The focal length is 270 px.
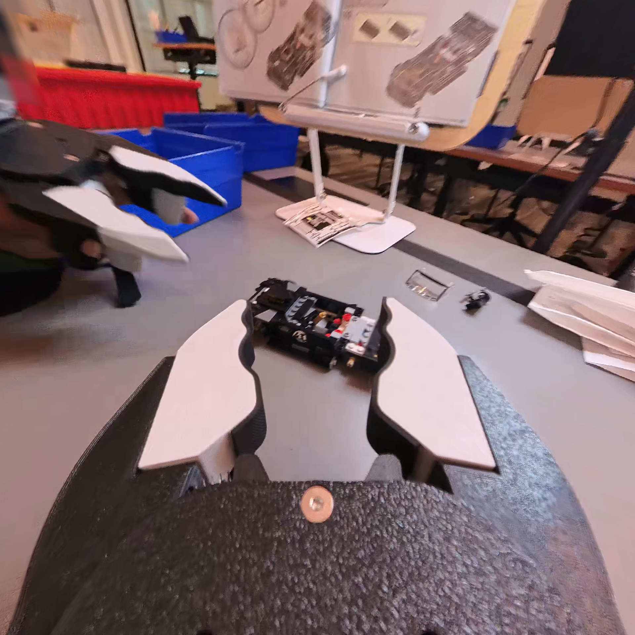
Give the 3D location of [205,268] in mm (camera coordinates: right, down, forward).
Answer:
(-146, -64, 346)

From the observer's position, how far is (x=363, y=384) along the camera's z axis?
22.9 centimetres

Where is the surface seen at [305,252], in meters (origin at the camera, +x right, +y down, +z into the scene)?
(-0.019, -0.097, 0.399)

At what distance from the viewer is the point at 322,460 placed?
181mm

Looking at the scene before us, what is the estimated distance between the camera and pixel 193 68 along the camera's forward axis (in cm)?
300.9

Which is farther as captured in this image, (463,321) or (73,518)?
(463,321)

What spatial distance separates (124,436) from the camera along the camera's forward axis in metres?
0.065

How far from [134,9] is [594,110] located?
18.059 feet

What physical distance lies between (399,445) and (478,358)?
0.787 feet

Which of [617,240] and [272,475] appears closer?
[272,475]

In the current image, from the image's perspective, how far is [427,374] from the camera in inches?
3.25

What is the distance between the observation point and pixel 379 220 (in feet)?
1.608

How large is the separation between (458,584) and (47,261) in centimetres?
39.6

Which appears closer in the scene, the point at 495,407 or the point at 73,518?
the point at 73,518

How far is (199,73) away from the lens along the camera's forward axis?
3806 mm

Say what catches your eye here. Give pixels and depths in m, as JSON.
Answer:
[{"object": "white document stand", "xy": [357, 113], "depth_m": 0.354}, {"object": "partly built lego car", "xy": [314, 329], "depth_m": 0.242}, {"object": "instruction pages", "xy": [378, 44], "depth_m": 0.319}, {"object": "grey counter", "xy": [529, 370], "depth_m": 0.255}]

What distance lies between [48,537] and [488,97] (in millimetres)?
449

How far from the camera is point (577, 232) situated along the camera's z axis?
2.522m
